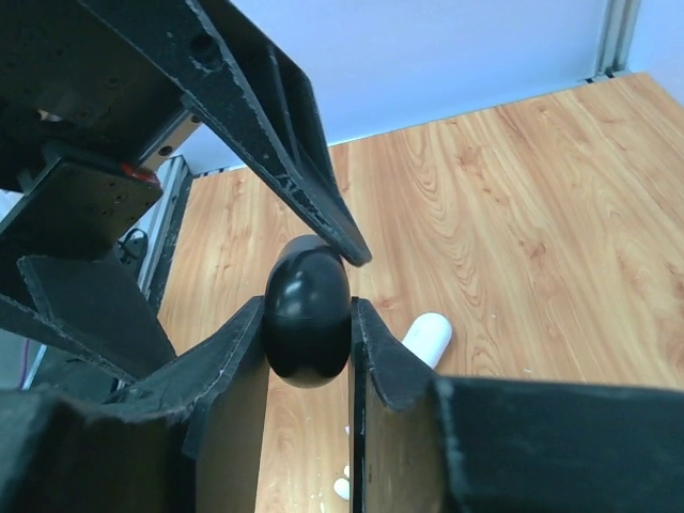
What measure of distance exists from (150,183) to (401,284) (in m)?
0.376

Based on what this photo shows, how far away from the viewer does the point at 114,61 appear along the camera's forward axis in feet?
0.431

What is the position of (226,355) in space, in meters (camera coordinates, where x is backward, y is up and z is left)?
(-0.093, -0.020, 0.024)

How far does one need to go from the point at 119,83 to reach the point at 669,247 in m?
0.527

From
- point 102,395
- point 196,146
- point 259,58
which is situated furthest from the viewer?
point 196,146

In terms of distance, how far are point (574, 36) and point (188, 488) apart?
2.710ft

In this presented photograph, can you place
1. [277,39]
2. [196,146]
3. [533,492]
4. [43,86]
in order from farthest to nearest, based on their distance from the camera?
[196,146] → [277,39] → [43,86] → [533,492]

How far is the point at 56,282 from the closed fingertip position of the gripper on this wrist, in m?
0.093

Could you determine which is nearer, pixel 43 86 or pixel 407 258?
pixel 43 86

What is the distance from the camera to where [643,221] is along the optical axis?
504 millimetres

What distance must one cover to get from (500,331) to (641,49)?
50.9cm

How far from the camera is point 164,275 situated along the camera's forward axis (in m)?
0.641

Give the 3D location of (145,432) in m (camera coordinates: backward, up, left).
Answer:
(-0.047, -0.018, 0.020)

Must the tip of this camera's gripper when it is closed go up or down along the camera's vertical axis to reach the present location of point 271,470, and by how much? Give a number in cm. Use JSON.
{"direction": "down", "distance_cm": 18.1}

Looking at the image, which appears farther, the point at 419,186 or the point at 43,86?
the point at 419,186

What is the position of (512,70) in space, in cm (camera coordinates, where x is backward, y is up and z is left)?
(-73.5, 29.6, -27.0)

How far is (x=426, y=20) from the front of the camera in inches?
26.49

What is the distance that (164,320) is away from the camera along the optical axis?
57.2 centimetres

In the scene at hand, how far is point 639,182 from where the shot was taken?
1.773 feet

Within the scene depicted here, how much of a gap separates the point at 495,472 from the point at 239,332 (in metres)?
0.084

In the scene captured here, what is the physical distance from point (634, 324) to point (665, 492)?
477 millimetres

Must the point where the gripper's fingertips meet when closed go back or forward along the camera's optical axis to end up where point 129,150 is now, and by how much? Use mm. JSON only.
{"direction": "forward", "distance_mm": 28}

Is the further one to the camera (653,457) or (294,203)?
(294,203)

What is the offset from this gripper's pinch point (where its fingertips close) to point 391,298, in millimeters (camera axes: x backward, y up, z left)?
(-365, -30, -67)

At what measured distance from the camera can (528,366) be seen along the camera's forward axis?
0.430 meters

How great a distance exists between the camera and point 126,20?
107mm

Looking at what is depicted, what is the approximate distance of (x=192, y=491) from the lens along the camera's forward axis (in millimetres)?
63
